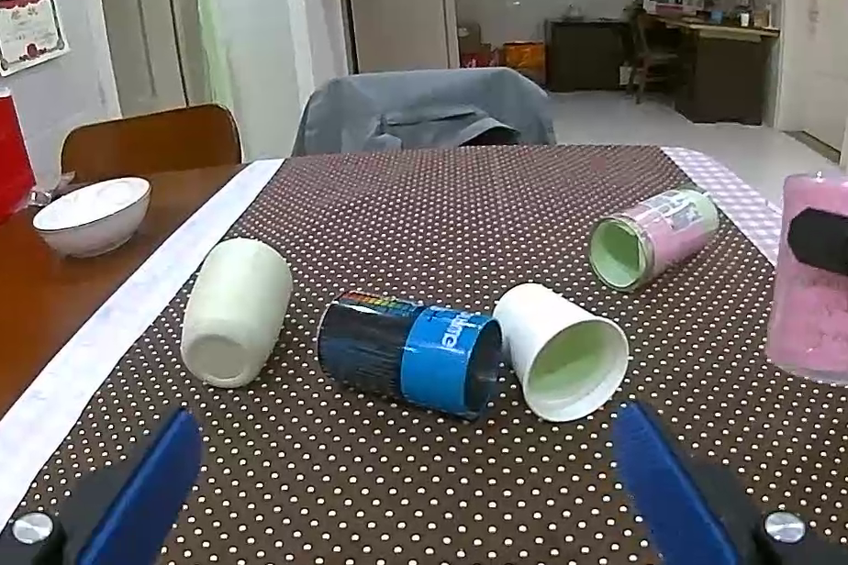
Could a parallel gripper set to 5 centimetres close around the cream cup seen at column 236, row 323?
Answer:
No.
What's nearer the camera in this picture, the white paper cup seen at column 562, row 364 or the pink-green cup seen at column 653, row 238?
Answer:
The white paper cup.
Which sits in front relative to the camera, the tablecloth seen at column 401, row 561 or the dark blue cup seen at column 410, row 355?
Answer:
The tablecloth.
